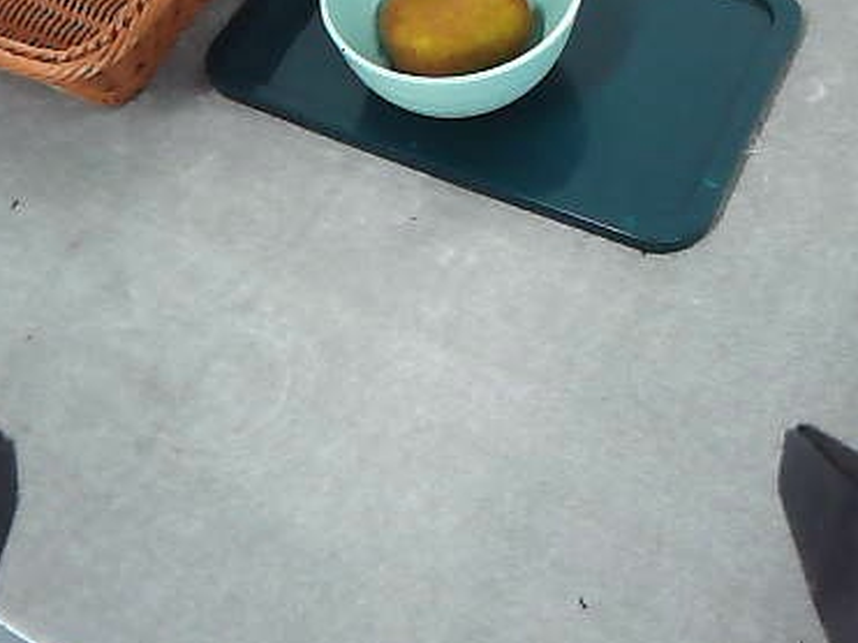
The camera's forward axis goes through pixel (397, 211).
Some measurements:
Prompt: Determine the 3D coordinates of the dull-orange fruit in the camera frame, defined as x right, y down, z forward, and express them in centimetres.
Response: [2.6, -8.9, 47.4]

